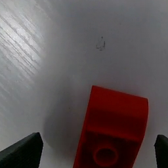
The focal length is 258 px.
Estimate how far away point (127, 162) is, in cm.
14.1
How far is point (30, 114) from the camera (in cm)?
15.0
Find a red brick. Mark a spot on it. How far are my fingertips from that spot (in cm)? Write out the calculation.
Where the fingertips would meet: at (97, 138), depth ~ 14.9 cm
Red brick: at (109, 138), depth ~ 13.7 cm
Forward = object depth - fingertip depth = 13.7 - 14.9 = -1.2 cm
Right of the fingertips ~ 0.7 cm
Down from the fingertips ~ -0.2 cm
Distance = sqrt(forward**2 + right**2 + down**2) = sqrt((-1.2)**2 + 0.7**2 + (-0.2)**2) = 1.4 cm
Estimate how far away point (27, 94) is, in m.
0.145
